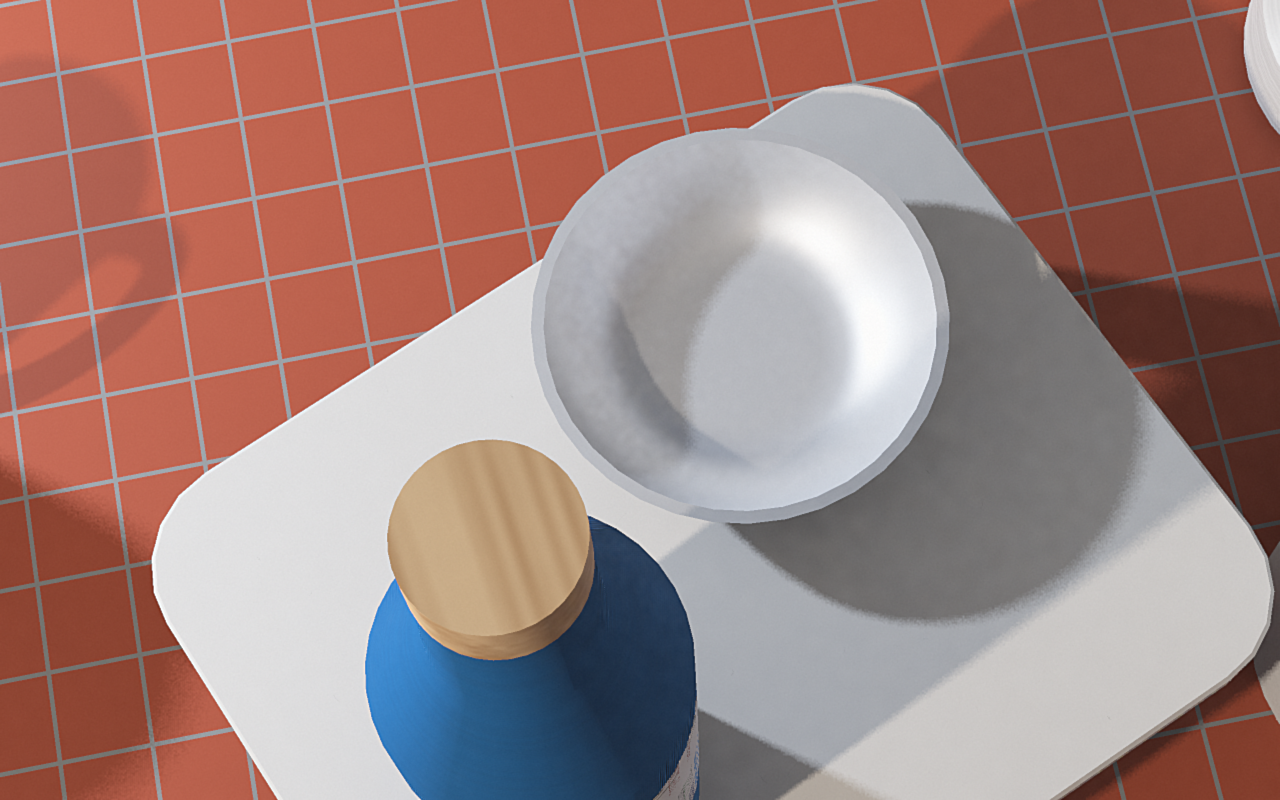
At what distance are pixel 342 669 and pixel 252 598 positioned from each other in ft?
0.09

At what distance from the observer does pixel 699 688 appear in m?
0.62

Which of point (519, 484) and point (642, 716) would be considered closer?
point (519, 484)

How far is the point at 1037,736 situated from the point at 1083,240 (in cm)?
18.0

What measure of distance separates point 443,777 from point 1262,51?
0.38 metres

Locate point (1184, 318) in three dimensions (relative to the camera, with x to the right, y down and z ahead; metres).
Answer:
(0.151, -0.023, 0.734)

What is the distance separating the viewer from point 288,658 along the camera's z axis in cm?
62.4

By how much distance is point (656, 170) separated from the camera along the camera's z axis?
63.6cm

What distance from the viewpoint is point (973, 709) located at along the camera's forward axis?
0.62 metres

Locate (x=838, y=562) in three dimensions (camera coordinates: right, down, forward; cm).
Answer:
(4.7, 3.8, 62.7)

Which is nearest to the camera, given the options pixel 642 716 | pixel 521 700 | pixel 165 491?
pixel 521 700

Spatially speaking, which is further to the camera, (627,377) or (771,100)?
(771,100)

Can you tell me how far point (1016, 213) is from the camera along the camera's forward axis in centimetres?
74.5

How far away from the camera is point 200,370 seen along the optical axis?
738 millimetres

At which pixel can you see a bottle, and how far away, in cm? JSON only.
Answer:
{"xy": [527, 642], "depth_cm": 39.7}

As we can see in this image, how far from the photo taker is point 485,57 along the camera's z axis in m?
0.76

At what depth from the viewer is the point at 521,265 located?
74.4 cm

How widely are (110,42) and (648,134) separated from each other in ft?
0.52
